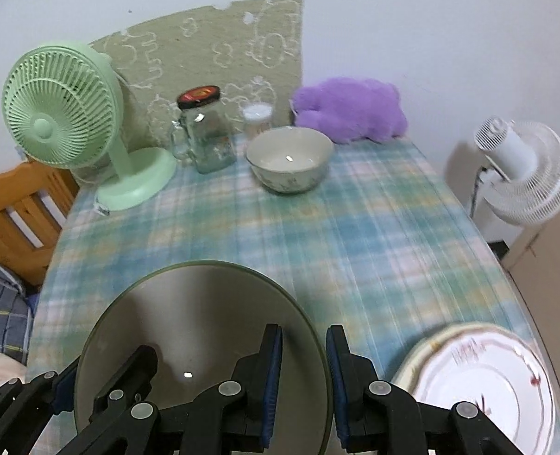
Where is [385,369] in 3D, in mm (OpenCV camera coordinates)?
(107, 144, 251)

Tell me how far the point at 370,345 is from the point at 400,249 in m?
0.143

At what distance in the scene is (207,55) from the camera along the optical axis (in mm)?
454

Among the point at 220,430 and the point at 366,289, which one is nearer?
the point at 220,430

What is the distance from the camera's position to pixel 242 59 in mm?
473

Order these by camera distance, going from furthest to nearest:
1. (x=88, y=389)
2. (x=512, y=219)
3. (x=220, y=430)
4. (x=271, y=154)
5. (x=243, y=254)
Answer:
(x=512, y=219) > (x=271, y=154) > (x=243, y=254) > (x=88, y=389) > (x=220, y=430)

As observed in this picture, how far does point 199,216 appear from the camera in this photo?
418 mm

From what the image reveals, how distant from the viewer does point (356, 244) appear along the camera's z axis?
0.364 metres

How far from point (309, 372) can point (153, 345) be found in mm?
92

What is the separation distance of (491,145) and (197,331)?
0.643 m

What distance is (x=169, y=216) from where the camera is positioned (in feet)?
1.396

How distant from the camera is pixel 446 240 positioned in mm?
358

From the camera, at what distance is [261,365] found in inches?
3.36

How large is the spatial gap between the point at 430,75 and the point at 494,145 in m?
0.211

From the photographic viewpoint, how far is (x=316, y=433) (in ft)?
0.265

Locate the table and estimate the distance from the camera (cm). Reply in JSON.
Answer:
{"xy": [350, 245], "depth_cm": 36.2}

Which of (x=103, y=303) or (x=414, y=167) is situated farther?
(x=414, y=167)

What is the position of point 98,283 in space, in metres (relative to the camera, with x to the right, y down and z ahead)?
(-0.265, 0.073, 0.349)
